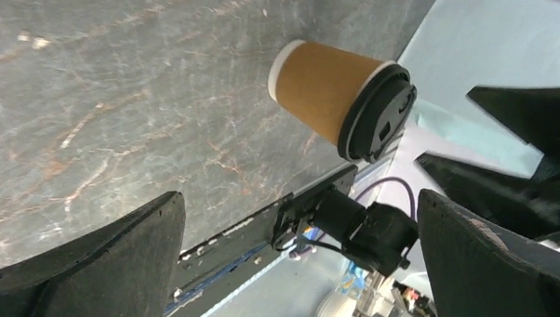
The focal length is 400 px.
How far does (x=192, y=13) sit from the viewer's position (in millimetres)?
257

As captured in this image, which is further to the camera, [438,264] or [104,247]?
[438,264]

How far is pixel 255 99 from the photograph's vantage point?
35.5cm

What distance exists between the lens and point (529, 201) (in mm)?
226

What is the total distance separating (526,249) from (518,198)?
0.567 feet

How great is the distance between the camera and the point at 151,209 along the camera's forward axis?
4.81 inches

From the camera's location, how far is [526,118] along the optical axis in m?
0.303

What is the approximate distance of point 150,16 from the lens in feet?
0.769

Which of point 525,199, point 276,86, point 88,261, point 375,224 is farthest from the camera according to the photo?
point 375,224

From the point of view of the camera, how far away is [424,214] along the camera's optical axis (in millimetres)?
135

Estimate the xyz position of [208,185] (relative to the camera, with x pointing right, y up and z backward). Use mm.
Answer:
(-63, -24, -364)

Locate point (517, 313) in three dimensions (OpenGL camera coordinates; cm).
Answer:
(4.6, -3.0, -7.6)

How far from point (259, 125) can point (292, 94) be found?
5.3cm

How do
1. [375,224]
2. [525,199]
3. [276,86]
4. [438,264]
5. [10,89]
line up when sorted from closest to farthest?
1. [438,264]
2. [10,89]
3. [525,199]
4. [276,86]
5. [375,224]

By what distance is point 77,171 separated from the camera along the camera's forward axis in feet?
0.821

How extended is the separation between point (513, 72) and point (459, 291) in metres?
0.513

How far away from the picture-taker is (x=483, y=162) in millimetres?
722

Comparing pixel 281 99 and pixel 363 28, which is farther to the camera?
pixel 363 28

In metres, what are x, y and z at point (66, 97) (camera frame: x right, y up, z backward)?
(-0.114, 0.033, -0.221)

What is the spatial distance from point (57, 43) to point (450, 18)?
541mm

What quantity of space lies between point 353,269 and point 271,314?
35.2 centimetres

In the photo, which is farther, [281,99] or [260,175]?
[260,175]

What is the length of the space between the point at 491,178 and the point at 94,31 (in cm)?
24.5
